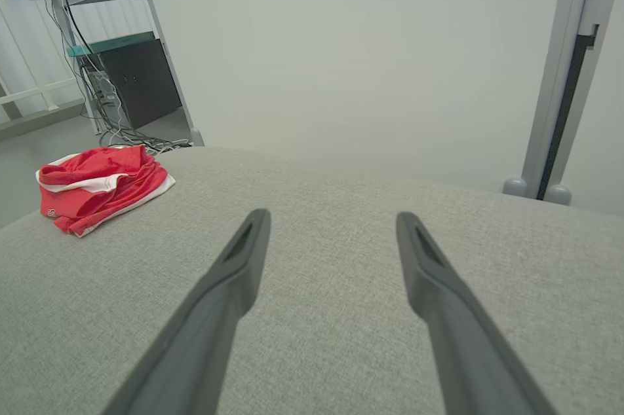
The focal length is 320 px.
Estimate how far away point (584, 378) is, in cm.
16.7
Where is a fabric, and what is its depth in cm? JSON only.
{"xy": [616, 296], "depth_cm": 21.0}
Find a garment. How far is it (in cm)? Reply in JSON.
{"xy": [97, 183], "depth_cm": 38.2}
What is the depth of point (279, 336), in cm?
21.0
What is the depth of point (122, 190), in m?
0.386
